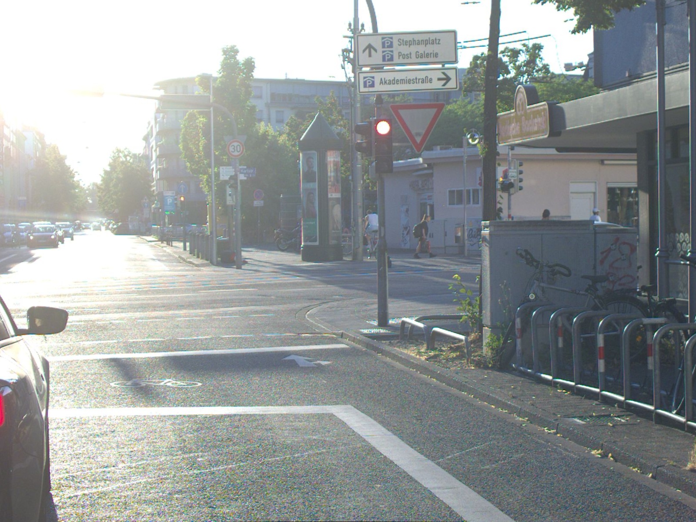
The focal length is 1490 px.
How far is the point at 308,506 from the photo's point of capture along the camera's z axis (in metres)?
8.25

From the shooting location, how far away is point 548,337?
13.9 metres

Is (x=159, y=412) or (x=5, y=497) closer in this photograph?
(x=5, y=497)

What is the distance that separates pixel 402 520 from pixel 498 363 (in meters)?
7.46

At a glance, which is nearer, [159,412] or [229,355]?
[159,412]

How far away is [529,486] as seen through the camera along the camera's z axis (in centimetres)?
895

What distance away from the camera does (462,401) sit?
13219 millimetres

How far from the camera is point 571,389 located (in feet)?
43.2

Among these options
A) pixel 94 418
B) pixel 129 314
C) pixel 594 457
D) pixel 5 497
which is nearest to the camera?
pixel 5 497

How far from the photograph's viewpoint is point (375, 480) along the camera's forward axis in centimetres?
913

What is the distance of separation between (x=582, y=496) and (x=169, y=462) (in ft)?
9.03

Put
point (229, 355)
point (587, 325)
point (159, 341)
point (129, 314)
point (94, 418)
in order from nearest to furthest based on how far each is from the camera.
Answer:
point (94, 418) < point (587, 325) < point (229, 355) < point (159, 341) < point (129, 314)

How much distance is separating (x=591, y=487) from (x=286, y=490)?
185 cm

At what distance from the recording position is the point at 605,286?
605 inches

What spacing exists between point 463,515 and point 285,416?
14.1 feet

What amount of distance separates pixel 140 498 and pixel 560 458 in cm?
311

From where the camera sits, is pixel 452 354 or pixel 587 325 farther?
pixel 452 354

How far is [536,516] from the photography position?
26.3 feet

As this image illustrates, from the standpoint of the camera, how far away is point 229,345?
19057 millimetres

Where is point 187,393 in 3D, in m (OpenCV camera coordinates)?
(-1.49, 1.22, 13.81)

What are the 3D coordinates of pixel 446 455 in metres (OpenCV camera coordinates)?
(0.67, 1.30, 10.08)

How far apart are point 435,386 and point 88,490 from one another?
6.35m

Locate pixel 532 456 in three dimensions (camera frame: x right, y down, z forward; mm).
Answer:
(1259, 1321, 10175)
